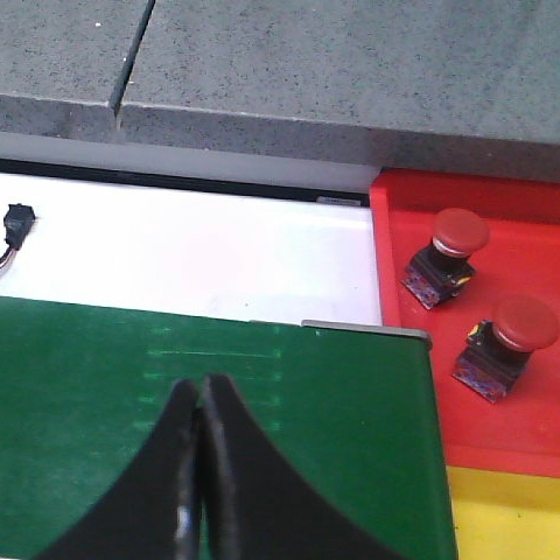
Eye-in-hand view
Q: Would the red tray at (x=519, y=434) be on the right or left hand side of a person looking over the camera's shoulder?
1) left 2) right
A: 2)
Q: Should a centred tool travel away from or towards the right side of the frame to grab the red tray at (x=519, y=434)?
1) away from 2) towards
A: 2)
